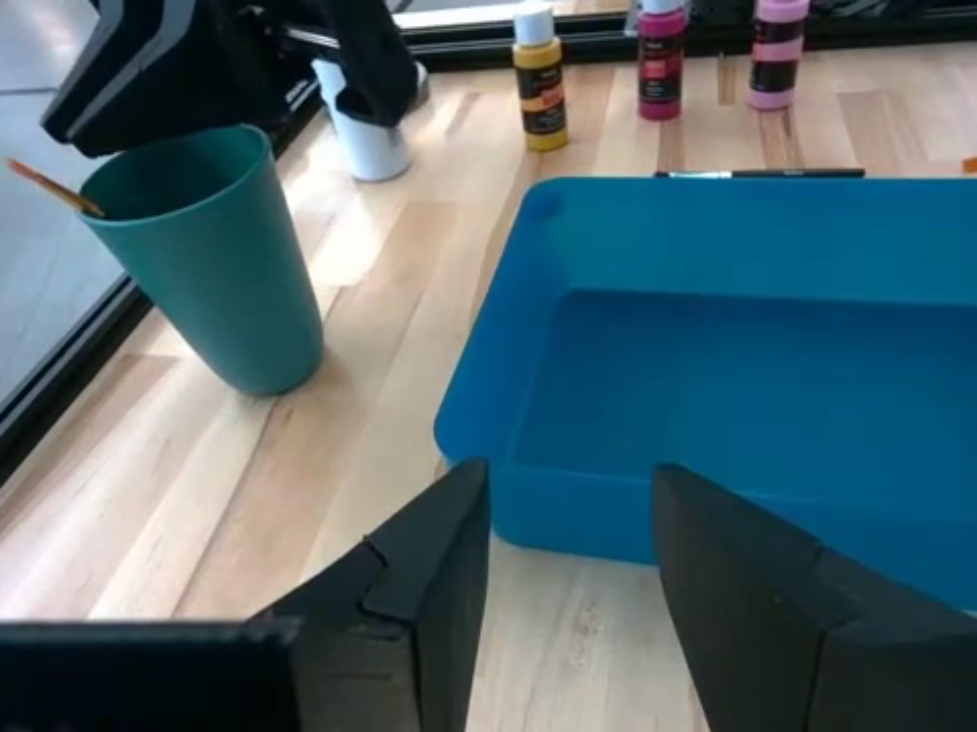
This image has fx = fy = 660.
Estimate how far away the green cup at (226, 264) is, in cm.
29.1
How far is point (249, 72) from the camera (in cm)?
26.4
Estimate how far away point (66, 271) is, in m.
2.132
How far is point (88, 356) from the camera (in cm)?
39.3
